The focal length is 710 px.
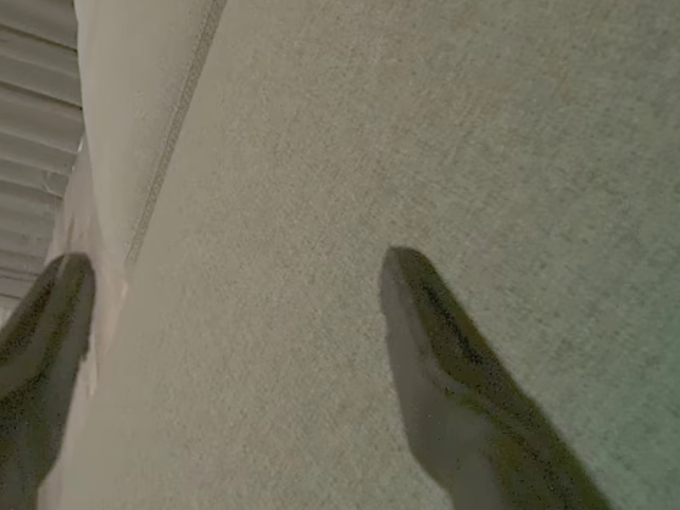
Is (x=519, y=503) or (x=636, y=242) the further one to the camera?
(x=636, y=242)

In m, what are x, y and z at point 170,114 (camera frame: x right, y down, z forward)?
(-0.161, -0.135, 0.655)

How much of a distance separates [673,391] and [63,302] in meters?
0.106

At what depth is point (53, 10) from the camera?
3.556 metres

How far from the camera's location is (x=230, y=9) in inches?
15.39

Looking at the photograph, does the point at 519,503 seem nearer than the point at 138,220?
Yes

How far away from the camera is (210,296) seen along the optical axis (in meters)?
0.299

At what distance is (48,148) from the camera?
3.893 m

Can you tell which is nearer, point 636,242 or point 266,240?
point 636,242

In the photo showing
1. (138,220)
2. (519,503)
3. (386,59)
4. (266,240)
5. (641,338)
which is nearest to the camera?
(519,503)

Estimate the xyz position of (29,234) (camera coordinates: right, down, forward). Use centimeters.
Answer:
(-189.6, -11.9, 410.9)

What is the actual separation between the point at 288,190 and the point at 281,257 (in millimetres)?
25

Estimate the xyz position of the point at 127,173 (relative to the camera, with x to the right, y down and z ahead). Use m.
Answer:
(-0.221, -0.085, 0.710)

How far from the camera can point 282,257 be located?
249 millimetres

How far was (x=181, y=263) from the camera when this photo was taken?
34.6 centimetres

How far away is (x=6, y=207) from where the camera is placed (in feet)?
13.053

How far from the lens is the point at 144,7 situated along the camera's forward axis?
73.1 centimetres

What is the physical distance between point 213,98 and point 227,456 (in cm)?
19.3

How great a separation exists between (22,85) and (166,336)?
3861 mm

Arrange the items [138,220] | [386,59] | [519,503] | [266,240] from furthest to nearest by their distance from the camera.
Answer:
[138,220] > [266,240] > [386,59] > [519,503]

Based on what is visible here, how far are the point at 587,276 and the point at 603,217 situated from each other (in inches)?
0.48

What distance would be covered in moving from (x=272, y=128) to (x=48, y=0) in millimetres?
3816

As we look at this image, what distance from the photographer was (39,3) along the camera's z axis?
3515mm
